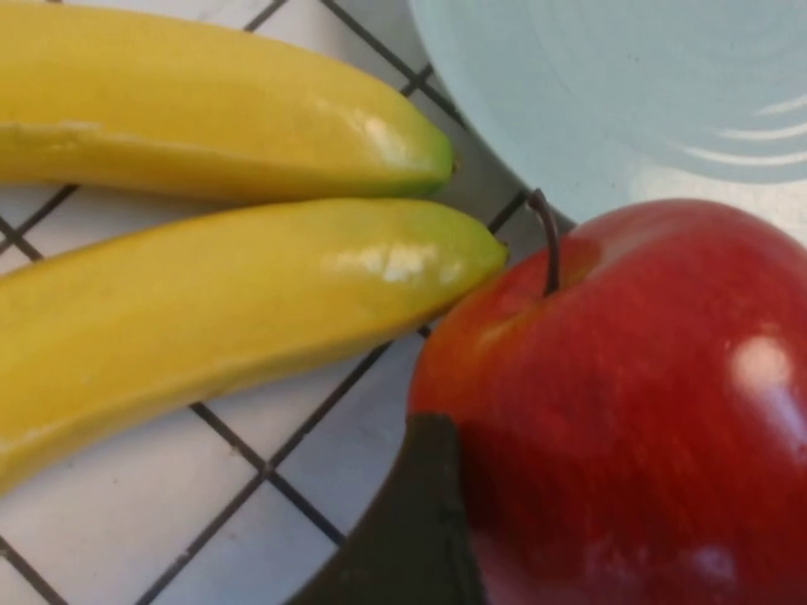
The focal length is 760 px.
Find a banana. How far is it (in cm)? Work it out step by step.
Pixel: (124, 100)
Edge pixels: (216, 199), (231, 30)
Size in pixels = √((231 - 216)² + (199 - 30)²) = 170 px
Real size ≈ 3.6 cm
Depth = focal length · real size / size in pixels = 760 · 3.6 / 170 = 16.1 cm
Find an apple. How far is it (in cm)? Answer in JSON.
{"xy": [626, 403], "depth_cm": 8.9}
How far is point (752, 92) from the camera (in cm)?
19.1
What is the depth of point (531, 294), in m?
0.114
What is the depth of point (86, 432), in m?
0.147
